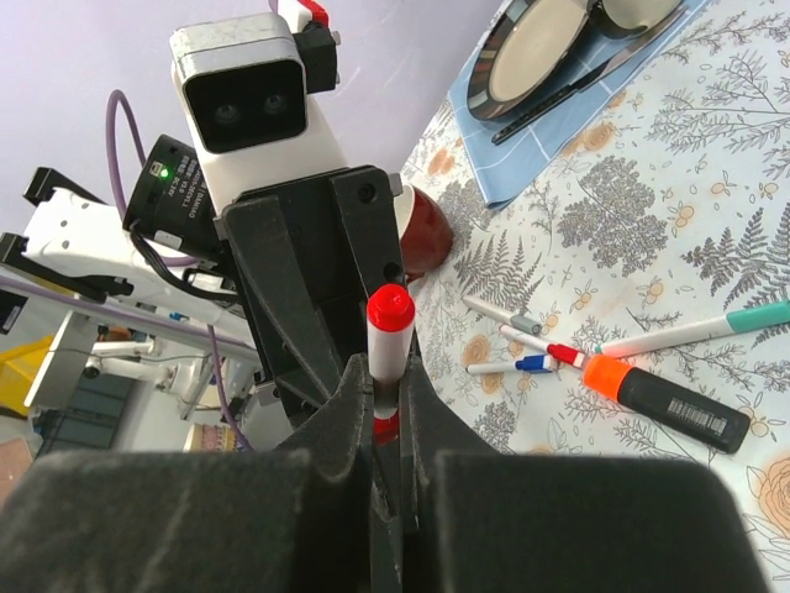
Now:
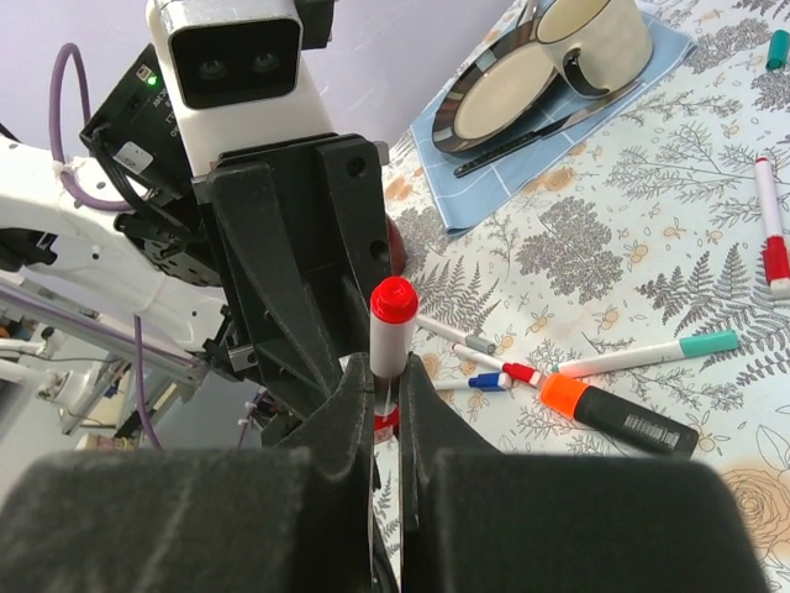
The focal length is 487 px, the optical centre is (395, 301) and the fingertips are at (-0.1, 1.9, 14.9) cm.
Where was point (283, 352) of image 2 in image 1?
[303, 383]
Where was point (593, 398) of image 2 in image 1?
[635, 381]
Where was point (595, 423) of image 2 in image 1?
[639, 407]
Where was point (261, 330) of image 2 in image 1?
[280, 362]
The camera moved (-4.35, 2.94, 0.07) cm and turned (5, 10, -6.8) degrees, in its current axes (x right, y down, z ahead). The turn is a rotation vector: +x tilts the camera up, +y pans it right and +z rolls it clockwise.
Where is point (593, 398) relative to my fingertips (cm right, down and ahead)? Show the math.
Same point in image 1: (635, 381)
Lens distortion: small
Corrected for the turn = (635, 381) rotated by (-5, -10, 6.8) degrees = (528, 441)
Parallax in x = 528 − 593 = -65 px
Pixels from centre = 528 − 395 = 133 px
Depth = (focal length × move right − pixels from centre × move ahead) / parallax = (487 × (-4.35) − 133 × 0.07) / (-65) = (-2118.45 − 9.31) / (-65) = -2127.76 / (-65) = 32.7 cm
Right of the camera = (x − centre x) × depth / focal length = (593 − 395) × 32.7 / 487 = 13.3 cm
Down from the camera = (y − centre y) × depth / focal length = (398 − 301) × 32.7 / 487 = 6.5 cm
Offset = (right, down, depth) − fingertips = (13.3, 6.5, 32.7) − (-0.1, 1.9, 14.9) = (13.4, 4.6, 17.8) cm
Is that point where the fingertips would close? no
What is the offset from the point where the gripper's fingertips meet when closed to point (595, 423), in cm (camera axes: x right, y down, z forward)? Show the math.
Same point in image 1: (639, 407)
Lens distortion: small
Corrected for the turn = (639, 407) rotated by (-5, -10, 6.8) degrees = (529, 466)
Parallax in x = 529 − 595 = -66 px
Pixels from centre = 529 − 395 = 134 px
Depth = (focal length × move right − pixels from centre × move ahead) / parallax = (487 × (-4.35) − 134 × 0.07) / (-66) = (-2118.45 − 9.38) / (-66) = -2127.83 / (-66) = 32.2 cm
Right of the camera = (x − centre x) × depth / focal length = (595 − 395) × 32.2 / 487 = 13.2 cm
Down from the camera = (y − centre y) × depth / focal length = (423 − 301) × 32.2 / 487 = 8.1 cm
Offset = (right, down, depth) − fingertips = (13.2, 8.1, 32.2) − (-0.1, 1.9, 14.9) = (13.3, 6.2, 17.3) cm
Is that point where the fingertips would close? no
